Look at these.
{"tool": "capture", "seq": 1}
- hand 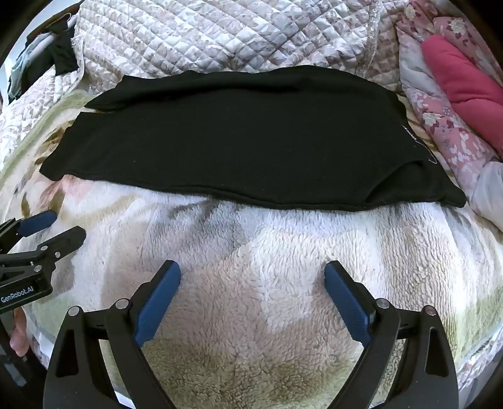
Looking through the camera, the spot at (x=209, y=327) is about 8.9 cm away.
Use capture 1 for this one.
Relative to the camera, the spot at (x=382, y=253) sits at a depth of 11.2 cm.
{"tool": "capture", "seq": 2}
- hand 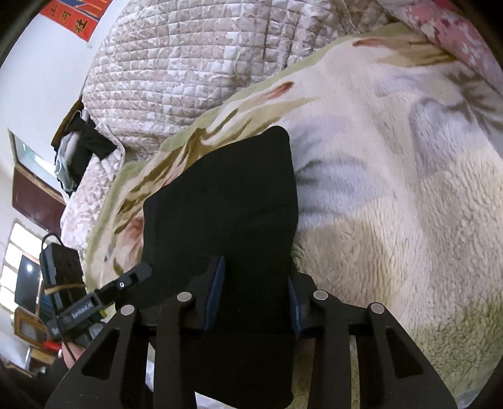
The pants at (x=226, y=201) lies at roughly 14.1 cm from the camera.
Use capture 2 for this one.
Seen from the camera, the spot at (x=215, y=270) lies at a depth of 10.0 cm.
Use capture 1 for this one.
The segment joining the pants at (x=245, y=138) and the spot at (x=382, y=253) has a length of 14.8 cm.
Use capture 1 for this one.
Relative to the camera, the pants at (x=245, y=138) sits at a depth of 16.7 cm.
